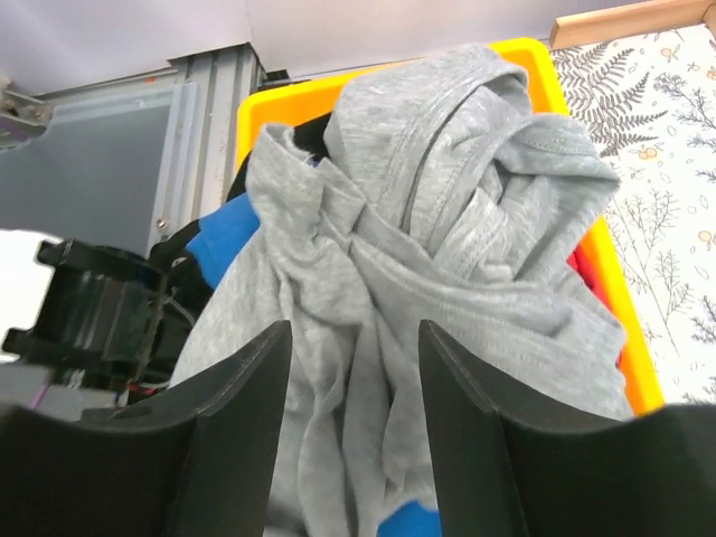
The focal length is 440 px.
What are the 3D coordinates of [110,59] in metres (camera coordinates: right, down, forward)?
(-0.272, -0.234, 0.476)

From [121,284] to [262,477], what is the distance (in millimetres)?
184

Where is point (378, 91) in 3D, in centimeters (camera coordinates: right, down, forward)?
(0.9, -8.5, 20.4)

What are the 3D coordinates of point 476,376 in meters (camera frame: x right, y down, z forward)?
(0.025, 0.022, 0.093)

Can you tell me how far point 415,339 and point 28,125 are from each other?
54.9 centimetres

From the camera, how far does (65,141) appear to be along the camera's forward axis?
483 millimetres

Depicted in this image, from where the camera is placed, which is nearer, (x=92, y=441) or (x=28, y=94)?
(x=92, y=441)

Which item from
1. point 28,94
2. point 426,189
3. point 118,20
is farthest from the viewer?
point 28,94

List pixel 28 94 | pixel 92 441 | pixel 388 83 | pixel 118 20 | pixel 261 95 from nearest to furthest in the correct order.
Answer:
1. pixel 92 441
2. pixel 388 83
3. pixel 261 95
4. pixel 118 20
5. pixel 28 94

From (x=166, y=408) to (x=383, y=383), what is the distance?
0.352 ft

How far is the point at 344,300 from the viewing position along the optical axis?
17.3 centimetres

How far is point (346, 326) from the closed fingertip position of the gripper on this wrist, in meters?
0.025

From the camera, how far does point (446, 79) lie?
194mm

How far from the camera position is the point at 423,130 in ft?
0.584

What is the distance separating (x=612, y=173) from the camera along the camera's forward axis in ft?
0.576

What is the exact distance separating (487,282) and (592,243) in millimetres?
151

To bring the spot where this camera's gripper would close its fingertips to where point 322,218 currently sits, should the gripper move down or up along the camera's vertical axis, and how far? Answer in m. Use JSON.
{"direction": "up", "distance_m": 0.041}

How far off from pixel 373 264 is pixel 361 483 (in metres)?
0.084

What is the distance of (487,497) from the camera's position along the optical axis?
7.0 cm

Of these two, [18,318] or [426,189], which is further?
[18,318]

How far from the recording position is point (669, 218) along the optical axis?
329mm

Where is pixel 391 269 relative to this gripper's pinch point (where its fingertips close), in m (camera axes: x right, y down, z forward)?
(0.014, -0.021, 0.019)

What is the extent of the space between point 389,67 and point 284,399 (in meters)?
0.167

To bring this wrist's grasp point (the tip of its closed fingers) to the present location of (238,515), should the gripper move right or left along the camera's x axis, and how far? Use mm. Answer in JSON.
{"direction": "left", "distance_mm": 22}

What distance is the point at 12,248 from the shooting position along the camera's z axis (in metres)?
0.218

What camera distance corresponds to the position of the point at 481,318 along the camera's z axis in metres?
0.153

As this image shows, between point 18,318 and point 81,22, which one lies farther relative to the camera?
point 81,22
